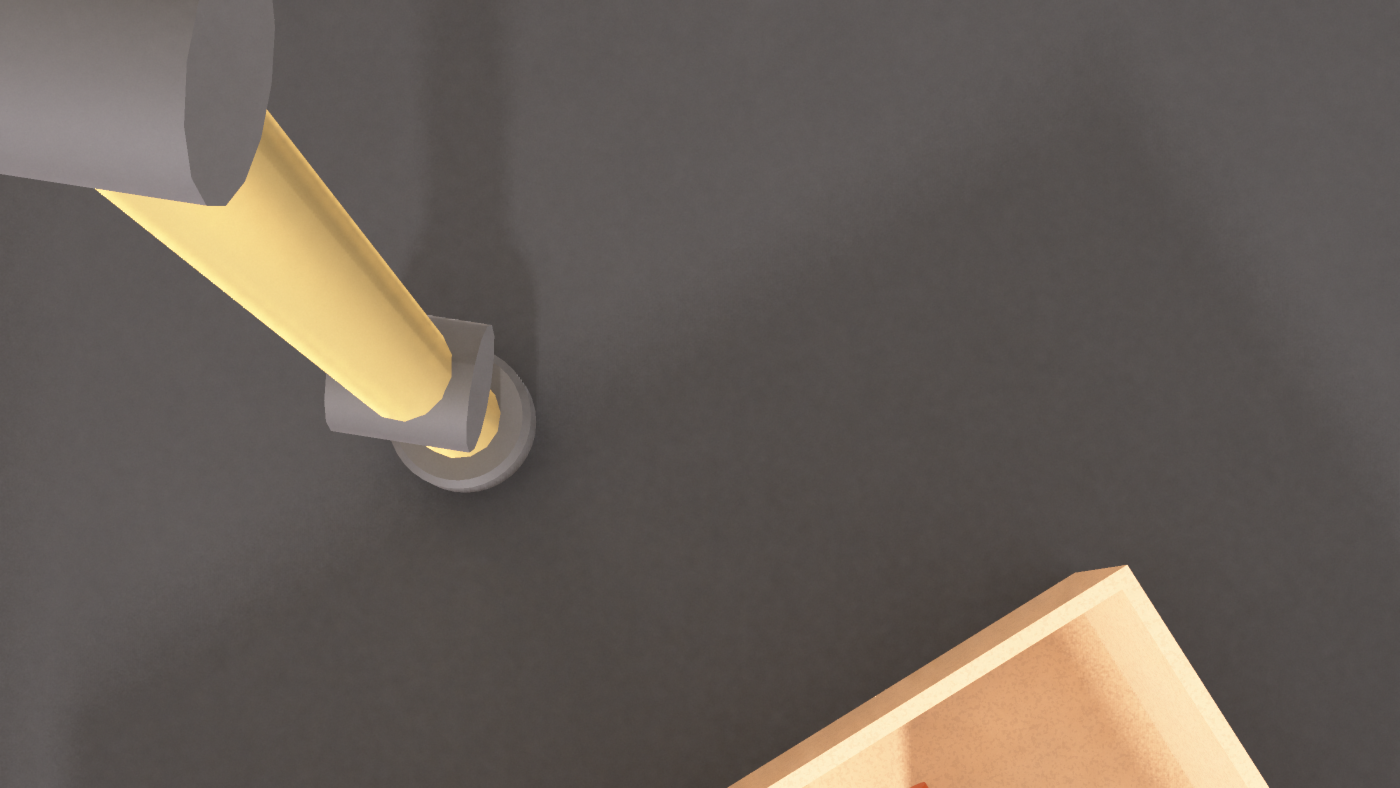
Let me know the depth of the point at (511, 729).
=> 93.0 cm
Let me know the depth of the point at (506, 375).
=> 91.9 cm
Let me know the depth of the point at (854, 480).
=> 94.6 cm
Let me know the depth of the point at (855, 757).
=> 92.3 cm
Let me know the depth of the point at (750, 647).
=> 93.4 cm
